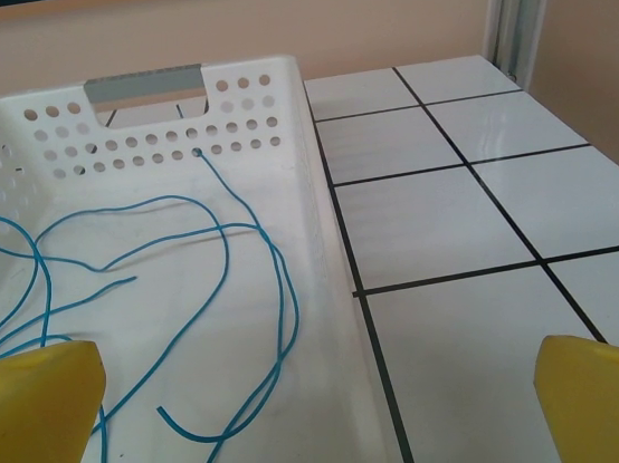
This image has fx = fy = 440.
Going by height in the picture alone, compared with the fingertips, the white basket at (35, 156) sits higher.
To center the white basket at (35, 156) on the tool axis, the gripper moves 19.6 cm left and 3.8 cm down.
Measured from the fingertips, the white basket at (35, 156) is 29.8 cm away.
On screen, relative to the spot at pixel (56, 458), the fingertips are higher.
